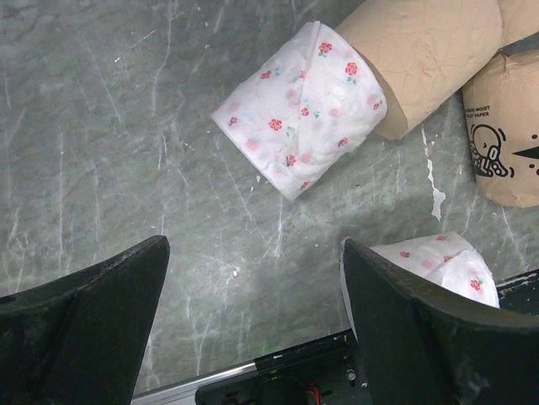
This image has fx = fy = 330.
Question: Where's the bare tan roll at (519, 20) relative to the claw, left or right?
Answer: Right.

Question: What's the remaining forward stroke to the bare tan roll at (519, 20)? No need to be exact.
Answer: Roughly 8 in.

